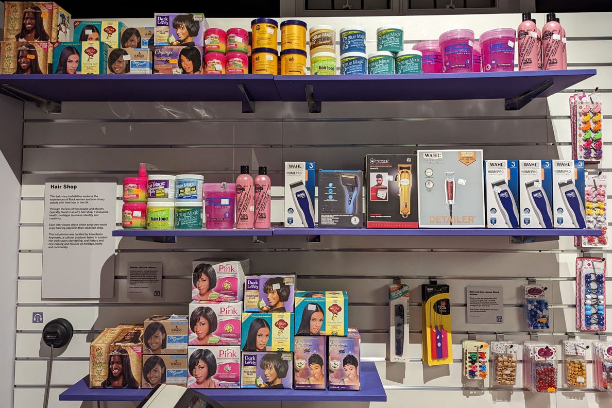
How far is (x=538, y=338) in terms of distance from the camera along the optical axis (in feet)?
7.53

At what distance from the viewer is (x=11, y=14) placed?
7.03 feet

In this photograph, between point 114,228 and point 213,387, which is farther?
point 114,228

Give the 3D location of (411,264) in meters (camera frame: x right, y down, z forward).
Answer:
(0.59, 0.34, 2.35)

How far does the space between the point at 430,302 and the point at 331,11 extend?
1.80 m

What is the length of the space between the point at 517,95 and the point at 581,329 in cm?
131

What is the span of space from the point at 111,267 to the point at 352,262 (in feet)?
4.48

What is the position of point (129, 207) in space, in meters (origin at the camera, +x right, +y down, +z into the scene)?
(-0.85, 0.02, 2.01)

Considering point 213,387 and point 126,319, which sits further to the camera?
point 126,319

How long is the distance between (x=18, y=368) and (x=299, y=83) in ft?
7.25

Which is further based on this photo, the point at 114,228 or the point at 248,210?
the point at 114,228

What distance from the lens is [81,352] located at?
7.73ft

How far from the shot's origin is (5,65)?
6.87 feet

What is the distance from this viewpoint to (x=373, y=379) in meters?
2.12

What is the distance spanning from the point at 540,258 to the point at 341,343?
48.7 inches

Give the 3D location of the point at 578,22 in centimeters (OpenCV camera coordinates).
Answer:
(155, -103, 238)

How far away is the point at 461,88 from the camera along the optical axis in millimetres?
2153

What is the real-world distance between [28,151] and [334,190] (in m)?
1.81

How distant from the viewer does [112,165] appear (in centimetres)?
241

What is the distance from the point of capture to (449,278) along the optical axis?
92.1 inches

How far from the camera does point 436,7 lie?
2593 mm
